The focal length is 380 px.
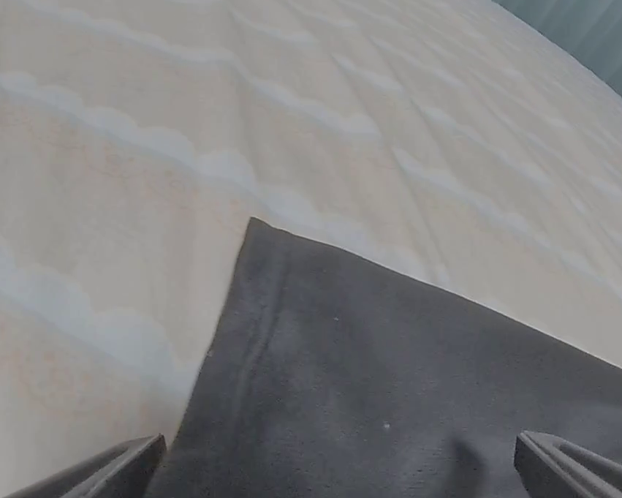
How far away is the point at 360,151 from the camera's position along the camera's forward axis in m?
0.194

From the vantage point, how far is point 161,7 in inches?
8.54

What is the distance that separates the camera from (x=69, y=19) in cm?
18.0

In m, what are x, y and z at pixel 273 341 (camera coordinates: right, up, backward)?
(-0.012, -0.028, -0.115)

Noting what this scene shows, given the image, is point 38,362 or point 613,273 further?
point 613,273

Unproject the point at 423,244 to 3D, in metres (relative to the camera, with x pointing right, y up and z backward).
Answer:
(0.052, 0.002, -0.170)

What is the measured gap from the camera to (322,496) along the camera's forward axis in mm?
89

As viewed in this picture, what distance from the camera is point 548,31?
117.0 cm

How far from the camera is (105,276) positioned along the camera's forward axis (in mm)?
109

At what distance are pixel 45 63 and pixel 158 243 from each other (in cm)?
12.2

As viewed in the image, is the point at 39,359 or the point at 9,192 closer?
the point at 39,359

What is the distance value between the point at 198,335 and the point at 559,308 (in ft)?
0.608

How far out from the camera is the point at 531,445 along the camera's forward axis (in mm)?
81

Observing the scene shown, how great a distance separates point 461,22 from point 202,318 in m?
0.577

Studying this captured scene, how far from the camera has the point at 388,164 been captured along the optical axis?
0.196 metres

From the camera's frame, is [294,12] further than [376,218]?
Yes

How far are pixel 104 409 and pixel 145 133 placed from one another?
10.9 centimetres

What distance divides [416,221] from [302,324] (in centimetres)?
8.6

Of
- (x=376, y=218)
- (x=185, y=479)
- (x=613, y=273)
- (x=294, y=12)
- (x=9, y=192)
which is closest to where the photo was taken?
(x=185, y=479)

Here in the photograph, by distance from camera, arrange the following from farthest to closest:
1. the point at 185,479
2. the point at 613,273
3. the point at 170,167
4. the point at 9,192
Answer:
the point at 613,273
the point at 170,167
the point at 9,192
the point at 185,479

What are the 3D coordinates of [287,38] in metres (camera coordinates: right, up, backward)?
(-0.018, 0.146, -0.245)

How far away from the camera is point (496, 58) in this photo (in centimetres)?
43.2

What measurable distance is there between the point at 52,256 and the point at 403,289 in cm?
12.4
